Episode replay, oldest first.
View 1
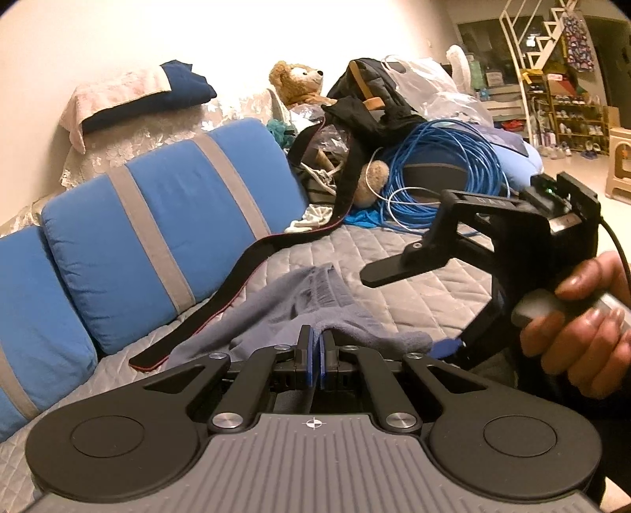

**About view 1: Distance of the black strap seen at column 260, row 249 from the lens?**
23.6 inches

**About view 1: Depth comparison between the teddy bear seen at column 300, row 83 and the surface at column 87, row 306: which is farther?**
The teddy bear seen at column 300, row 83

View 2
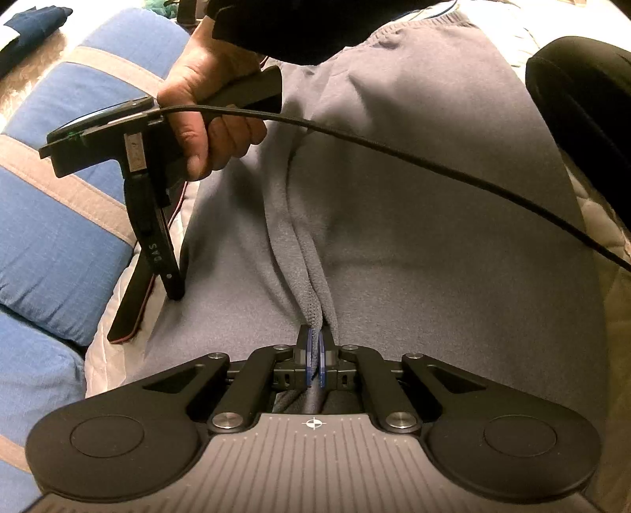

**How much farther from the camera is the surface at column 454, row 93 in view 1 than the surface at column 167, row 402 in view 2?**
35.0 inches

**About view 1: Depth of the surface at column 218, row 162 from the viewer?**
25.7 inches

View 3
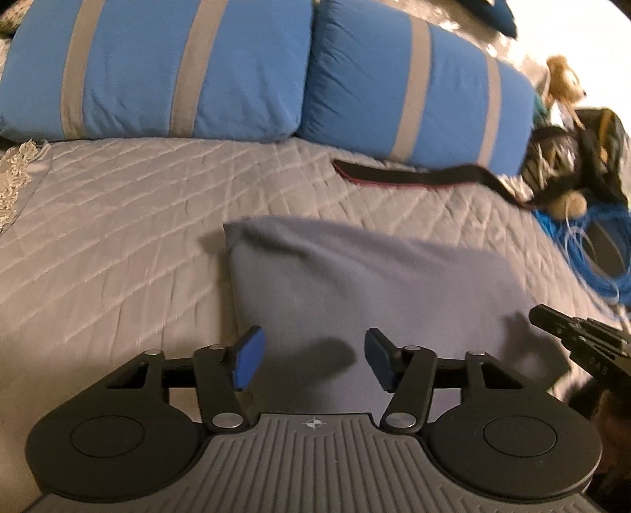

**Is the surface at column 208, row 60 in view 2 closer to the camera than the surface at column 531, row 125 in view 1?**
Yes

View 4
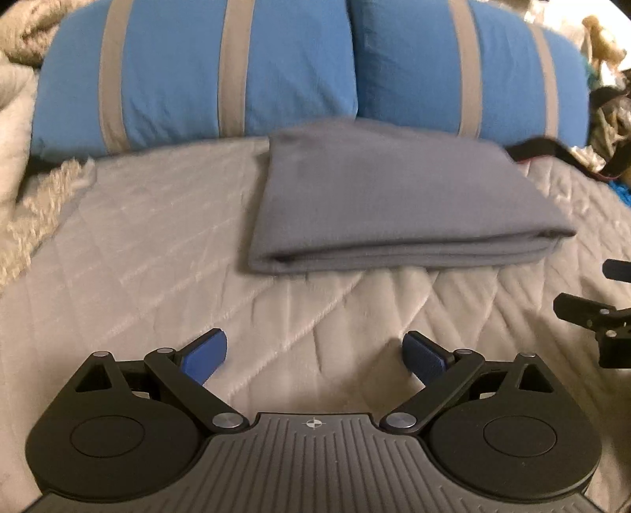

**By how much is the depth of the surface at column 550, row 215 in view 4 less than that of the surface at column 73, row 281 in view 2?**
3.2 inches

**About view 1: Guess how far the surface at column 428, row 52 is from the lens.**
85.1 inches

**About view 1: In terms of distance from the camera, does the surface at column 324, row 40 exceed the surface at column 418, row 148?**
Yes

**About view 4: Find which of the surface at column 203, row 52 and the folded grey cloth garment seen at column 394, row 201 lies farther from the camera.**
The surface at column 203, row 52

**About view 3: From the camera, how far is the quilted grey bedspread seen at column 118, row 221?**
11.1 inches

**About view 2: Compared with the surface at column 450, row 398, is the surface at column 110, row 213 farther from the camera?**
Yes

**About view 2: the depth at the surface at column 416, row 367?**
3.3 inches

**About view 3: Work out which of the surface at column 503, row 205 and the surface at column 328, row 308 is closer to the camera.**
The surface at column 328, row 308

